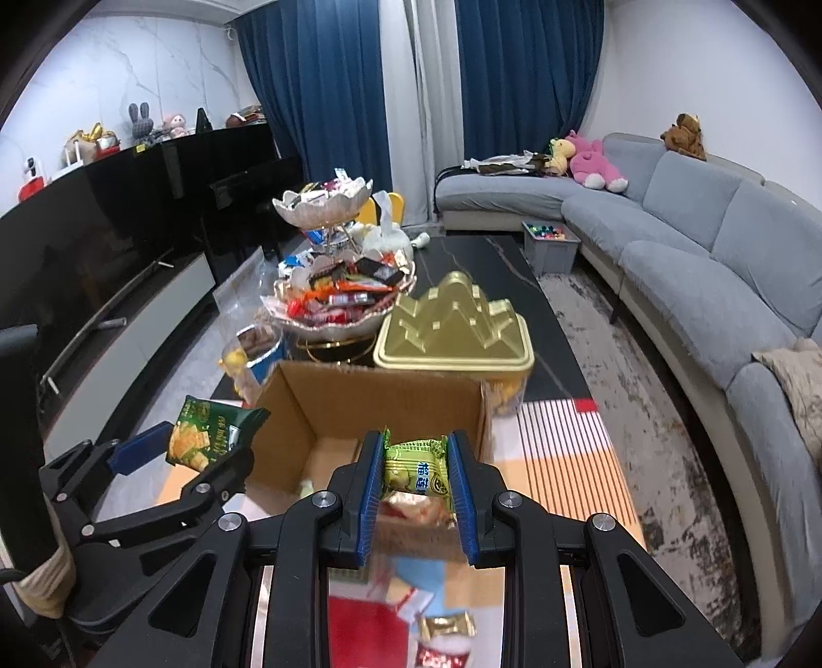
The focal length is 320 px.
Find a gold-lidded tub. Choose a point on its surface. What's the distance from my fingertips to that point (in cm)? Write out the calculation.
Where the fingertips would meet: at (418, 441), depth: about 12.9 cm
Gold-lidded tub: at (449, 330), depth: about 37.8 cm
Forward = object depth - fingertip depth = 37.8 - 12.9 = 24.9 cm
Right of the fingertips: about 4.0 cm
Down from the fingertips: about -6.4 cm
Straight-line distance = sqrt(forward^2 + right^2 + down^2) = sqrt(24.9^2 + 4.0^2 + (-6.4)^2) = 26.0 cm
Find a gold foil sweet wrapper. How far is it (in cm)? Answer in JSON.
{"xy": [461, 622], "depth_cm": 23.0}
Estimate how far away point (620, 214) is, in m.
1.197
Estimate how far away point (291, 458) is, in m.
0.362
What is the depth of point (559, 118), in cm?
184.5
